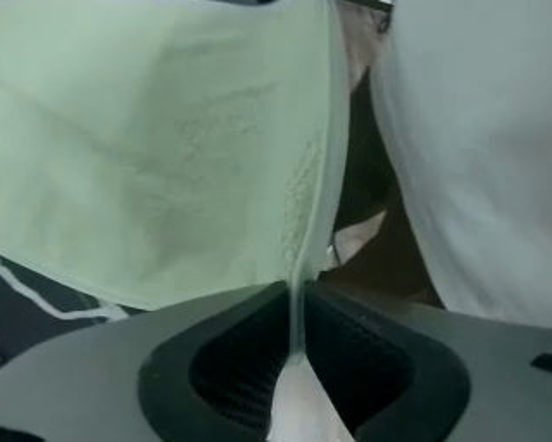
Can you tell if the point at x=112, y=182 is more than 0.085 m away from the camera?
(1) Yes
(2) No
1

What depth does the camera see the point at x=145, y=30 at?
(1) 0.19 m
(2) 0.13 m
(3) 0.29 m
1

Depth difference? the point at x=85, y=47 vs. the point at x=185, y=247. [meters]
0.03 m.

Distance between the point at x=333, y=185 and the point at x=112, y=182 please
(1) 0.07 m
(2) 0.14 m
2

